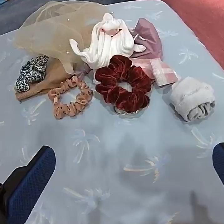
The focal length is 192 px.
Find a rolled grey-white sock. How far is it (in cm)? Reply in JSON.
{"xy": [192, 98], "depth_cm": 23.7}
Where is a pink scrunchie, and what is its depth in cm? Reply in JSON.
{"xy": [70, 97], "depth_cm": 30.5}
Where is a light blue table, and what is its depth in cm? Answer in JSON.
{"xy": [99, 161], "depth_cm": 23.1}
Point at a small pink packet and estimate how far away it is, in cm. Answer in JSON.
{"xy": [163, 71], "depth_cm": 28.4}
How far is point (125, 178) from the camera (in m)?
0.214
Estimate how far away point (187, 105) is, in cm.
23.8
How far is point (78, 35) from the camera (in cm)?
32.8
